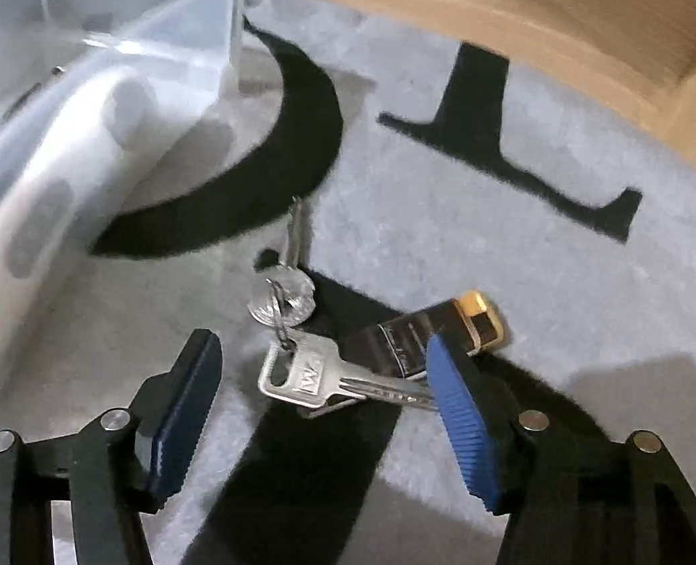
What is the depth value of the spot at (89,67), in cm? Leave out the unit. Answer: 9.8
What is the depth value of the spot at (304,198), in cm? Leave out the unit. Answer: 17.7
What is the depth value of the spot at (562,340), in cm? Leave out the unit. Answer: 16.1
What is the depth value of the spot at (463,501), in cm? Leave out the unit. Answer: 12.2
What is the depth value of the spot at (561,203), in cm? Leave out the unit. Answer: 20.8
